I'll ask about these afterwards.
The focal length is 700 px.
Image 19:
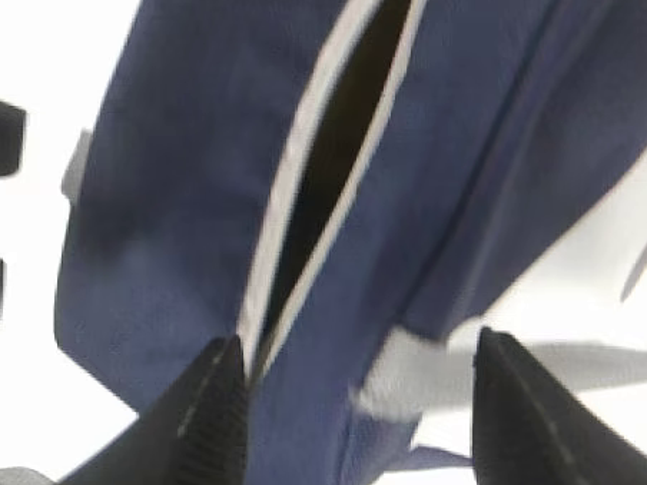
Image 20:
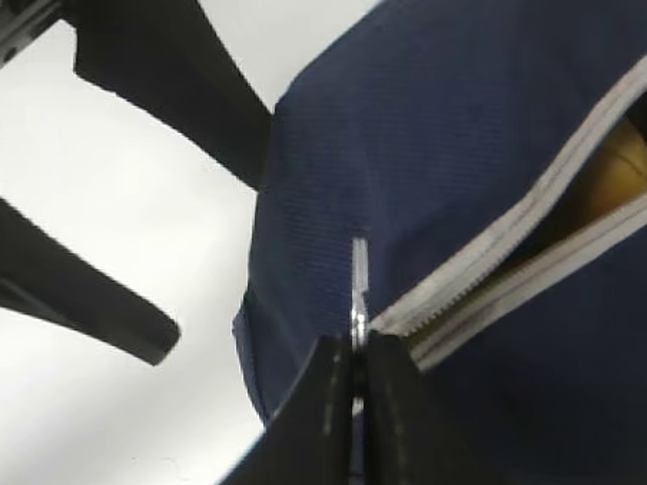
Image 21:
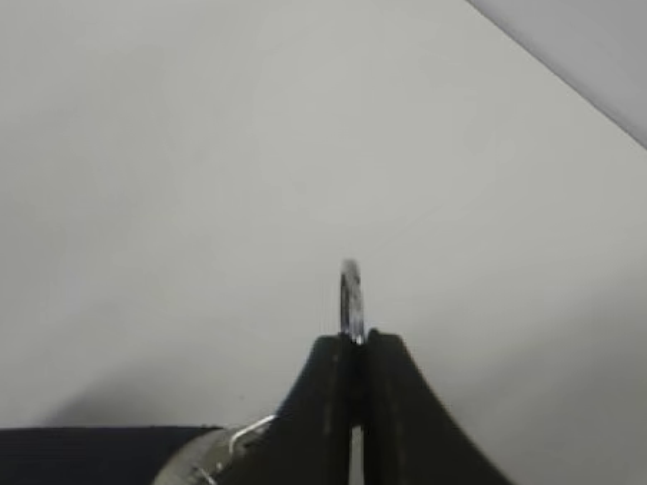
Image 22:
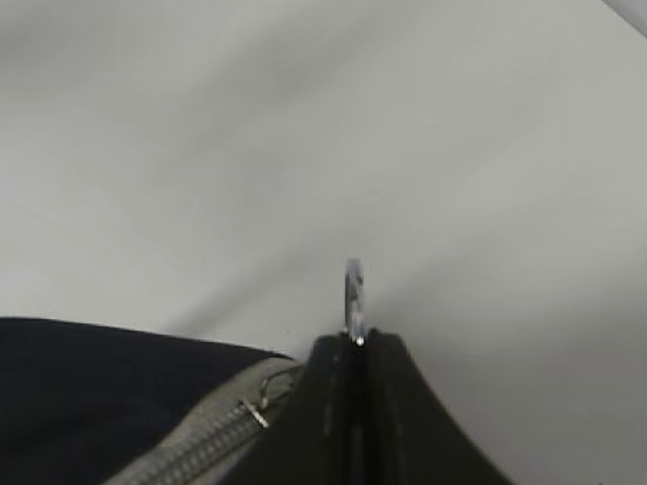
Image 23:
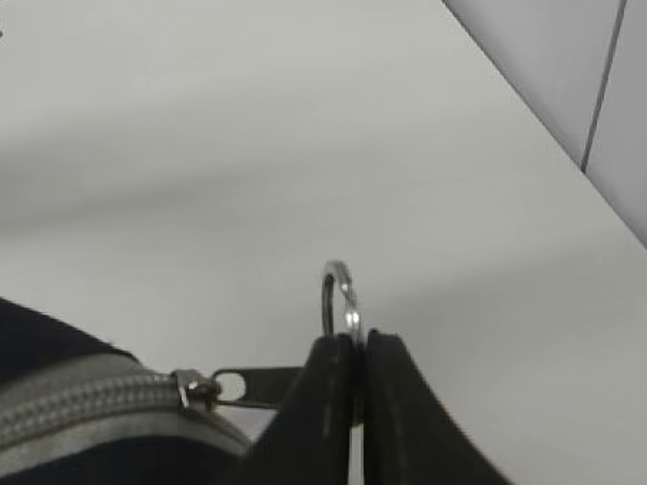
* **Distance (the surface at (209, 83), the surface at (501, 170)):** 265 millimetres
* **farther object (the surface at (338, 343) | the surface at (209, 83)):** the surface at (209, 83)
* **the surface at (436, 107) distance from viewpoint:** 546 millimetres
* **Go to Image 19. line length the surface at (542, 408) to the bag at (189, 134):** 110 millimetres
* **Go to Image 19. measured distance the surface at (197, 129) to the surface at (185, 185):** 14 millimetres
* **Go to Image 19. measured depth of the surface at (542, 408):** 90 millimetres
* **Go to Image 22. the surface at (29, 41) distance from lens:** 441 millimetres
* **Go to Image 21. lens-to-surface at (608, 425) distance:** 300 millimetres
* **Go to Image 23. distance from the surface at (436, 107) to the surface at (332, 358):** 466 millimetres
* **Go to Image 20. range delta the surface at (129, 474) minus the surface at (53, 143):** -63 millimetres
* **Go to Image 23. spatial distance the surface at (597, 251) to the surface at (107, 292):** 304 millimetres
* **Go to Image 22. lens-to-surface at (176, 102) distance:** 403 millimetres
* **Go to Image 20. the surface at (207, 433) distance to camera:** 377 millimetres
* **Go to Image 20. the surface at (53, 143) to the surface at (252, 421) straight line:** 209 millimetres
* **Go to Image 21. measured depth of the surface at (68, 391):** 346 millimetres
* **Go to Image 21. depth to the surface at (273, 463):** 80 millimetres
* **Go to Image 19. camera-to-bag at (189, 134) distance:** 170 millimetres
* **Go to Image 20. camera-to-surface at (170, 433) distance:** 379 millimetres
